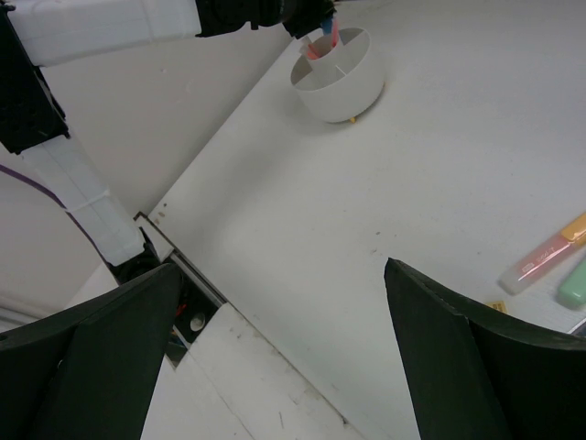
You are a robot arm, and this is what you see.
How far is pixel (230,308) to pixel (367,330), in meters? Approximately 0.227 m
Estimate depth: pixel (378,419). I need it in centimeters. Approximately 37.7 cm
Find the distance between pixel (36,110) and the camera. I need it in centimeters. Approximately 36.5 cm
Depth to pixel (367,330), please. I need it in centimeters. Approximately 43.2 cm
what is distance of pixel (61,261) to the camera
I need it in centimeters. Approximately 77.0 cm
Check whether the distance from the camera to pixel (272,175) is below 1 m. Yes
